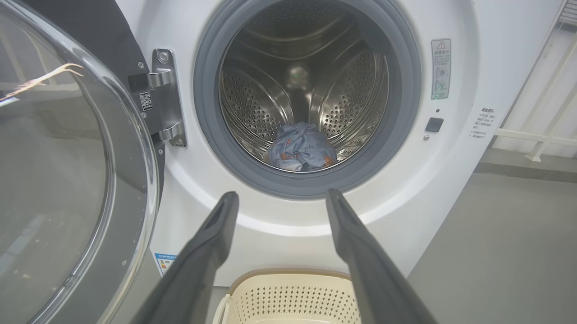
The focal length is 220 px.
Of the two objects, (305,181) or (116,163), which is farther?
(305,181)

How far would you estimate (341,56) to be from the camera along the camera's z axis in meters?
0.58

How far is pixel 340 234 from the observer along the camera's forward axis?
0.08m

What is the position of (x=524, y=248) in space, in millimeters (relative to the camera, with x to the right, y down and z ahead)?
(833, 321, 721)

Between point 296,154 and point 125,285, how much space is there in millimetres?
372

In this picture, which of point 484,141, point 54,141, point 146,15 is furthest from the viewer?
point 484,141

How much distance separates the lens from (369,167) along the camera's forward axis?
0.38 metres

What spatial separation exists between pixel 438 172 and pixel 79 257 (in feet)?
1.63

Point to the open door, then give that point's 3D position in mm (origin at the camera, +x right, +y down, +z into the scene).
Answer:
(67, 180), at (-207, 22, 203)

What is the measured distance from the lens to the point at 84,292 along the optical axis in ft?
0.69

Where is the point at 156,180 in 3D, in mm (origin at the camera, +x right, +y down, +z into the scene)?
(-121, 22, 206)

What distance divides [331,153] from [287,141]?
0.11 metres

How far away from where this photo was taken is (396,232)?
1.413 feet

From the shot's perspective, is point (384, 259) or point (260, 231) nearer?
point (384, 259)

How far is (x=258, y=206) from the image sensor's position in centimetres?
42.7

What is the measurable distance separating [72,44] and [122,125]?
6.6cm

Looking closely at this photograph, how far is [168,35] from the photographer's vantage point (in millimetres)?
288

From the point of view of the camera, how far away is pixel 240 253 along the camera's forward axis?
1.514ft
